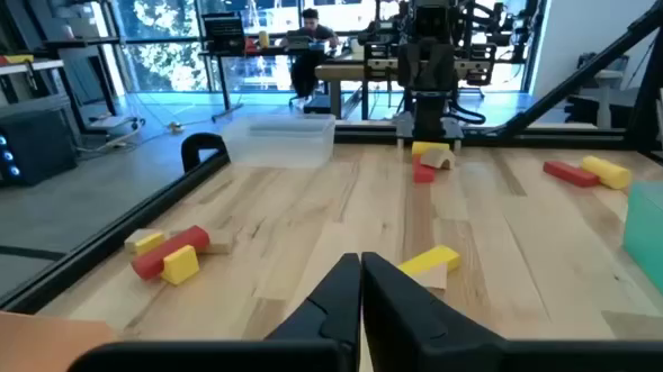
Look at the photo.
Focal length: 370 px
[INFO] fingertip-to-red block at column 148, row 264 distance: 30.7 cm
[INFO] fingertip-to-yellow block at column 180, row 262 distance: 29.4 cm
